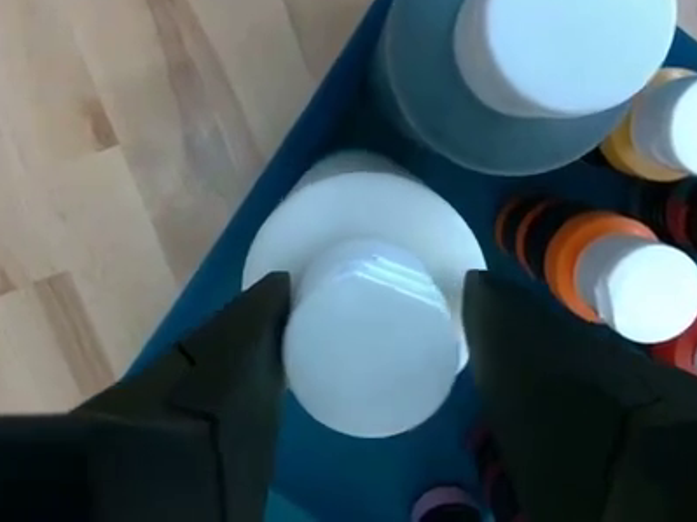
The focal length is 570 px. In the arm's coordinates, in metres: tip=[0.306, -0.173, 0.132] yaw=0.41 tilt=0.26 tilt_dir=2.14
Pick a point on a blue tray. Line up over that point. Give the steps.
Blue tray: pixel (357, 479)
Going straight down, the gripper lands at: (391, 303)
Offset right in the image ≈ -0.007 m
Offset up in the image ≈ -0.126 m
Image right, in the arm's axes = (cos(yaw), sin(yaw)) = (cos(0.41), sin(0.41)) = (0.917, 0.399)
Image up, in the arm's axes = (-sin(yaw), cos(yaw)) = (-0.399, 0.917)
Move = offset right × image right + offset up × image up = -0.007 × (0.917, 0.399) + (-0.126) × (-0.399, 0.917) = (0.044, -0.118) m
Goal = tip + move = (0.306, -0.173) + (0.044, -0.118) = (0.350, -0.291) m
Length of the move = √(0.044² + (-0.118)²) = 0.126 m
Lined up before moving (within 0.02 m)? 0.126 ≥ 0.02, so no
